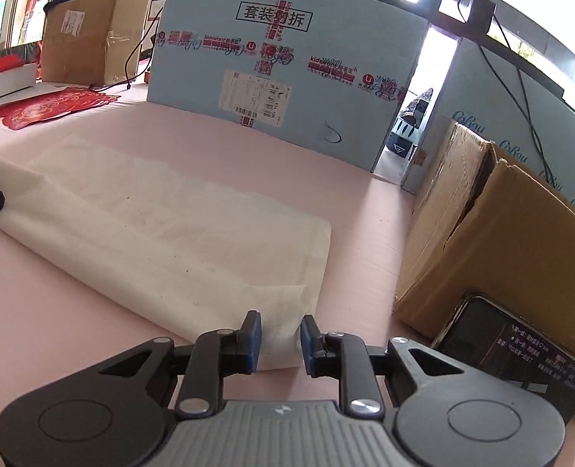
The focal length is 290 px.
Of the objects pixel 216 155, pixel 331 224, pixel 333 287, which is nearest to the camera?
pixel 333 287

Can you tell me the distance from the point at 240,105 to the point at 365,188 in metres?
0.261

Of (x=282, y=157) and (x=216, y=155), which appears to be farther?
(x=282, y=157)

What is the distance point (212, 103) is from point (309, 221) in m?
0.346

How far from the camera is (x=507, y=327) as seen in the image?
0.129 meters

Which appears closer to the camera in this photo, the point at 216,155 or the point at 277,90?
the point at 216,155

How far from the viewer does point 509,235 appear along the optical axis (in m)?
0.120

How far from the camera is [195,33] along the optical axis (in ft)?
1.402

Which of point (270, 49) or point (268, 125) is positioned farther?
point (268, 125)

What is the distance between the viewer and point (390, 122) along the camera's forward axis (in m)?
0.412

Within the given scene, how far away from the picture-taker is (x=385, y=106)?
0.403 meters

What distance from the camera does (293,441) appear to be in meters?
0.043

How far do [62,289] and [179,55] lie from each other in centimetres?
49.3

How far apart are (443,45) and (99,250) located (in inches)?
20.74

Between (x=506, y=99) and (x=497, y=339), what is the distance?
38.5cm

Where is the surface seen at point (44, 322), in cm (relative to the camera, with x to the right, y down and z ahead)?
(-14.3, 5.0, 12.1)

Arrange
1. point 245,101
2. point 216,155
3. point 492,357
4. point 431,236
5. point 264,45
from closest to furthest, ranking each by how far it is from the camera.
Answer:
point 492,357, point 431,236, point 216,155, point 264,45, point 245,101

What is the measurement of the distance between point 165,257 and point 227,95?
39.5cm

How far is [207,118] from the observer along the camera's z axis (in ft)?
1.587

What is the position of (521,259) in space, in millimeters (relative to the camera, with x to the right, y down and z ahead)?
(127, 11, 120)

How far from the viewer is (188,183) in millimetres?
282

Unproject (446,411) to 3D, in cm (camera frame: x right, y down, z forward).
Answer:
(3.4, 3.7, 4.6)

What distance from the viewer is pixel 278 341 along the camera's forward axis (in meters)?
0.146
